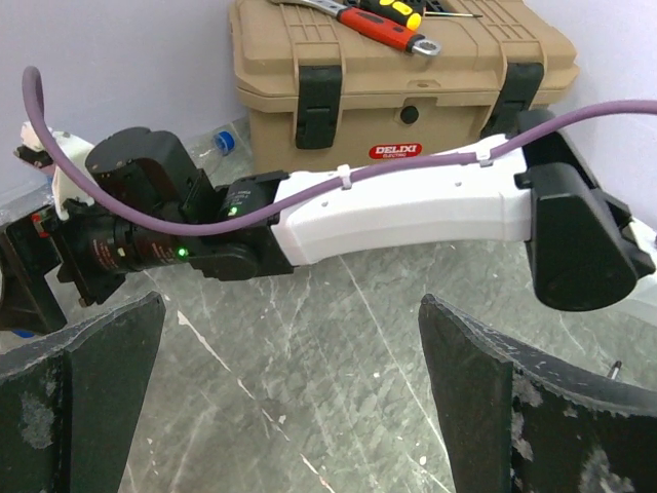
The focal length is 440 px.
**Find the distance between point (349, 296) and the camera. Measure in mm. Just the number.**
550

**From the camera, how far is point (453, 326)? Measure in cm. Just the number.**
11.6

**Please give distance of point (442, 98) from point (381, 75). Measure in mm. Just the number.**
85

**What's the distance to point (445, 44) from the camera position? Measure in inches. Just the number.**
21.5

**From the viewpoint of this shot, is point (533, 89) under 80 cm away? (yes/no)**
yes

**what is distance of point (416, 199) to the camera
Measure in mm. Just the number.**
294

